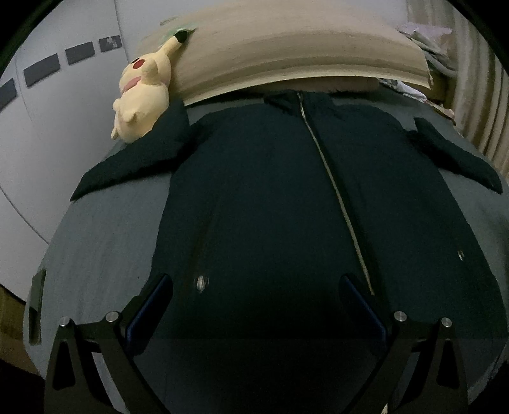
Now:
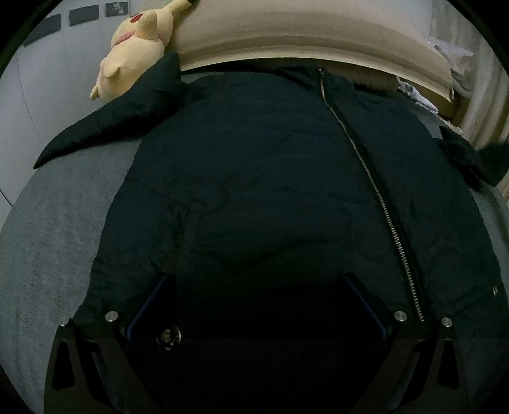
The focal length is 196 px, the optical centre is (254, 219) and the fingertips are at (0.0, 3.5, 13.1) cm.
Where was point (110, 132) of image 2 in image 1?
[145, 172]
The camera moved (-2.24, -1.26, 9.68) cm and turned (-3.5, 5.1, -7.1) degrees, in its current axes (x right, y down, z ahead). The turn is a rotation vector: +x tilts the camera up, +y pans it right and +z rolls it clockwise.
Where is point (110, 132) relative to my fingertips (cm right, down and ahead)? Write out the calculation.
In image 1: (145, 172)
Lens distortion: too large to triangulate
Estimated depth: about 20.0 cm
Right of the camera: about -20.2 cm
Down from the camera: about -12.1 cm
From the fingertips = (right, down, depth) - fingertips = (-20.2, -12.1, 20.0) - (0.0, 3.5, 13.1) = (-20.2, -15.6, 6.9) cm
Between the fingers? no
